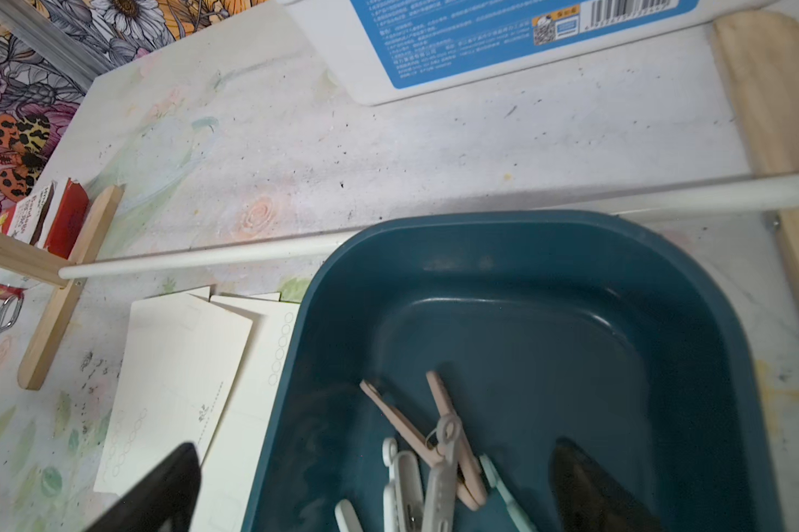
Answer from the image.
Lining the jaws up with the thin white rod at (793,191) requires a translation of 7 inches to the right and 2 inches up.
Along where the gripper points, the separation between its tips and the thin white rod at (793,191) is 3 inches.
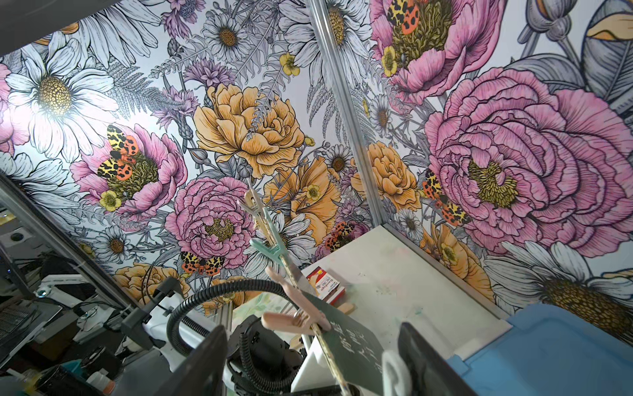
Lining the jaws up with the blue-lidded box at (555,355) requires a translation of 13 inches to the right and 8 inches down.
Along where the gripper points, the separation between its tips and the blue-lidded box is 5 inches.
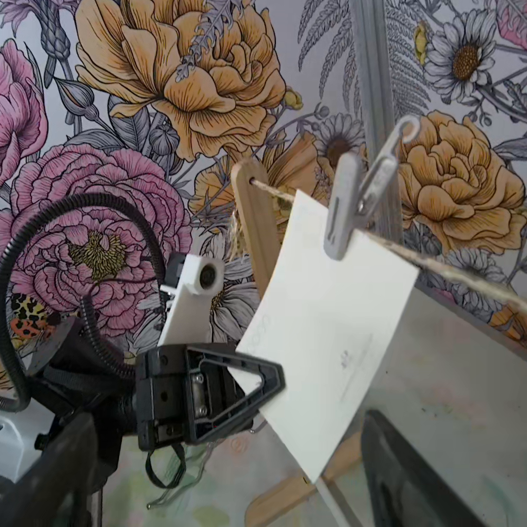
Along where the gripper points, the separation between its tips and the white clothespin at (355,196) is 4 inches.
